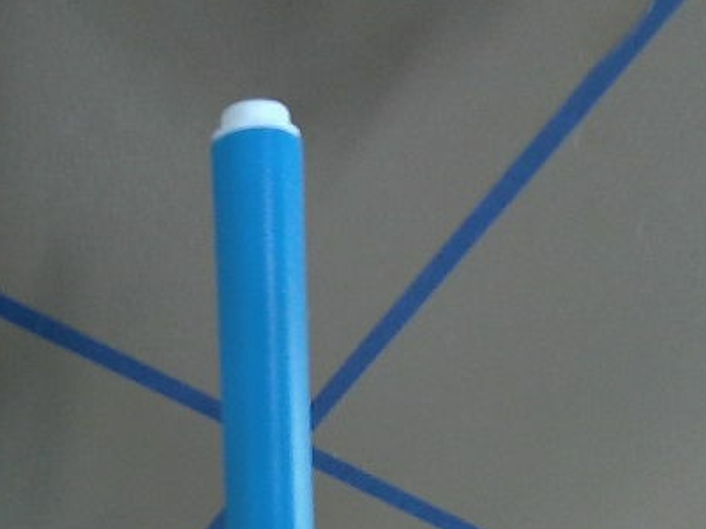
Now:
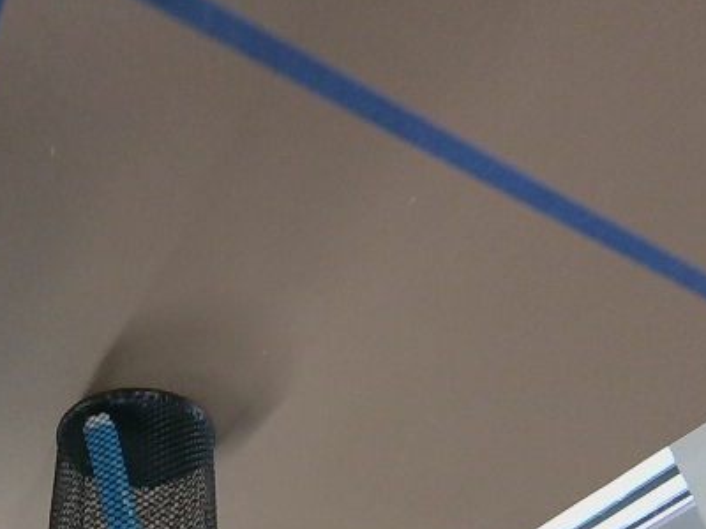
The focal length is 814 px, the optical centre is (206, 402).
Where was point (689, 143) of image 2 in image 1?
out of view
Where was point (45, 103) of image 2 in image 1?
hidden
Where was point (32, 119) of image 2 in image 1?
hidden
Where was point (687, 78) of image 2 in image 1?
out of view
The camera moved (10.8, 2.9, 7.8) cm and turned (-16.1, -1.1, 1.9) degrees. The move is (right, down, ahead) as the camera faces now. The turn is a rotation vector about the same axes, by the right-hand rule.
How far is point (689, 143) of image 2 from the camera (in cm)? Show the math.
In image 1: out of view, so can't triangulate
Estimated depth ≈ 31.8 cm
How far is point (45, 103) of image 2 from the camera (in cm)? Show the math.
In image 1: hidden, so can't triangulate
Estimated depth ≈ 28.9 cm
